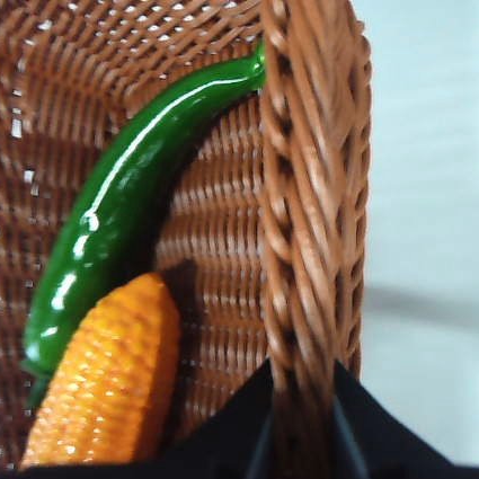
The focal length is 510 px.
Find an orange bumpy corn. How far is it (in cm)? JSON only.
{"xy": [106, 384], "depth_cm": 17.7}
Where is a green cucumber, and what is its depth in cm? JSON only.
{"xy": [124, 225], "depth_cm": 20.6}
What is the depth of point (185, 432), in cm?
20.8
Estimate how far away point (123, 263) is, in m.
0.21
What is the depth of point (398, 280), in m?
0.23
